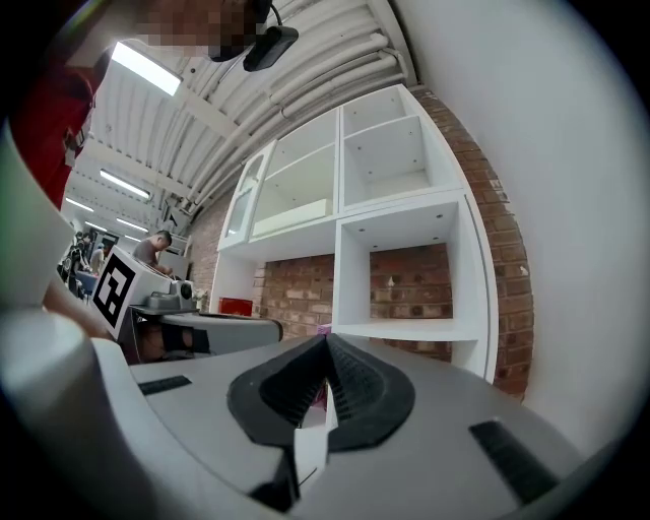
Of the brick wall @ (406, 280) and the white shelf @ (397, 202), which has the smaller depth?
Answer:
The nearer one is the white shelf.
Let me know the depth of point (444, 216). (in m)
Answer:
That's 0.286 m.
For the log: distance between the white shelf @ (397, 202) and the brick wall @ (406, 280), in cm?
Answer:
33.9 cm or so.
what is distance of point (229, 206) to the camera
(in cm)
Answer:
The camera is 173.4 cm from point (229, 206).
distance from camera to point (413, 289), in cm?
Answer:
Roughly 51.0 cm from the viewpoint.
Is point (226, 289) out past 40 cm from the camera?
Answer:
yes
